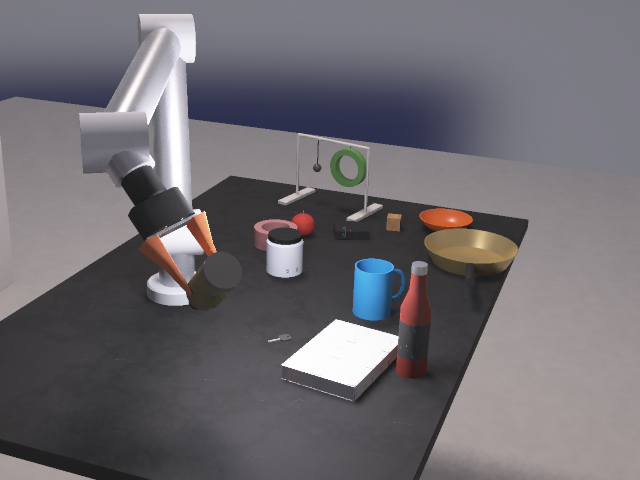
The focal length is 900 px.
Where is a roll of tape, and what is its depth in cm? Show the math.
Pixel: (338, 173)
Edge pixels: (348, 148), (348, 186)
Span in pixels = 186 - 148 = 38 px
Real span: about 11.1 cm
Depth = focal length * real span / span in pixels = 900 * 11.1 / 38 = 262.9 cm
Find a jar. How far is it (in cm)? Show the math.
Pixel: (284, 253)
Edge pixels: (284, 228), (284, 278)
Span in pixels = 278 - 228 = 50 px
Real span: about 12.2 cm
Depth = focal length * real span / span in pixels = 900 * 12.2 / 50 = 219.6 cm
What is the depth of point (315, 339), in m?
1.824
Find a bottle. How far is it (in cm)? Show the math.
Pixel: (414, 326)
Edge pixels: (410, 378), (420, 261)
Span in pixels = sqrt((420 - 410)^2 + (378 - 261)^2) = 117 px
Real span: about 23.7 cm
Depth = focal length * real span / span in pixels = 900 * 23.7 / 117 = 182.3 cm
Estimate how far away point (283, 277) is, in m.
2.169
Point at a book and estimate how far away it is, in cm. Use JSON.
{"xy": [342, 360], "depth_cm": 174.8}
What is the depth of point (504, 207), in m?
5.549
